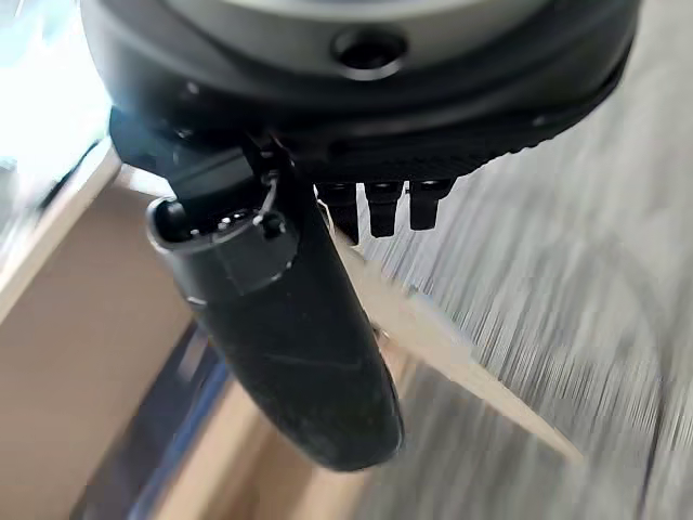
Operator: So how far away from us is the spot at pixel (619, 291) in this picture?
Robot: 68.3 centimeters
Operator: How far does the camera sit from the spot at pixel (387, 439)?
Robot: 8.4 centimeters
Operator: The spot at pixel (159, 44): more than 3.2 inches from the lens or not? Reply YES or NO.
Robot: NO
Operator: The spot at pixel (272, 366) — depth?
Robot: 6.6 centimeters
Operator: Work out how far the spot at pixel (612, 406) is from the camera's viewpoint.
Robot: 61.0 centimeters
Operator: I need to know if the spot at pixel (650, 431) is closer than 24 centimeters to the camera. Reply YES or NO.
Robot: NO
